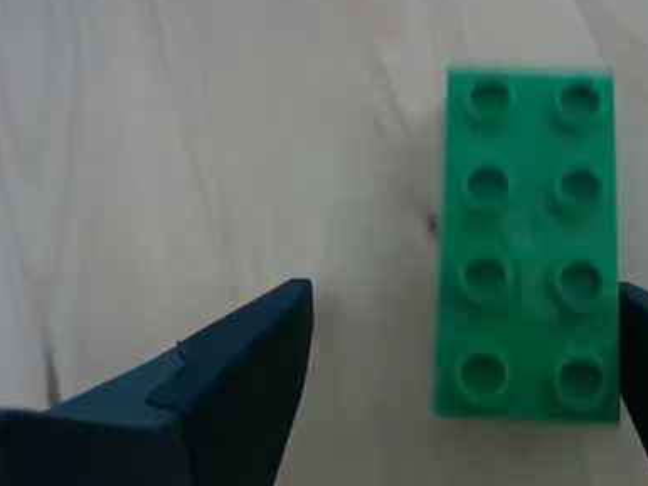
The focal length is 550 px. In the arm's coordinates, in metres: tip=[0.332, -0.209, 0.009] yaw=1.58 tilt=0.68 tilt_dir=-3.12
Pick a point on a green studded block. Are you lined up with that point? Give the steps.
Green studded block: pixel (525, 246)
Spot straight below the gripper: (455, 311)
Gap right in the image ≈ 0.011 m
Gap up in the image ≈ 0.010 m
Image right, in the arm's axes = (cos(yaw), sin(yaw)) = (cos(1.58), sin(1.58)) = (-0.009, 1.000)
Image up, in the arm's axes = (-sin(yaw), cos(yaw)) = (-1.000, -0.009)
Move = gap right * image right + gap up * image up = 0.011 * (-0.009, 1.000) + 0.010 * (-1.000, -0.009) = (-0.010, 0.011) m
Target = tip + move = (0.332, -0.209) + (-0.010, 0.011) = (0.322, -0.198) m
Distance to move = sqrt((-0.010)^2 + 0.011^2) = 0.015 m
Lined up (within 0.02 m)? 0.015 < 0.02, so yes
